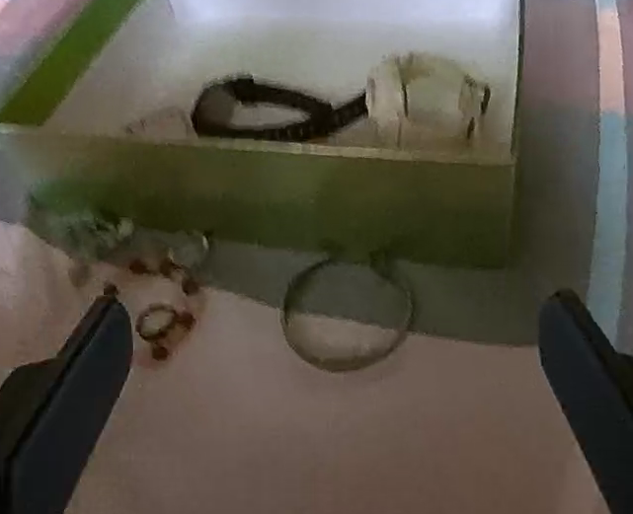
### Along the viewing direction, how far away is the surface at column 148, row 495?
~0.236 m

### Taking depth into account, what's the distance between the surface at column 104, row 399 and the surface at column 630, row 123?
~0.301 m

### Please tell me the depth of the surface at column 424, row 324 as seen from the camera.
~0.260 m

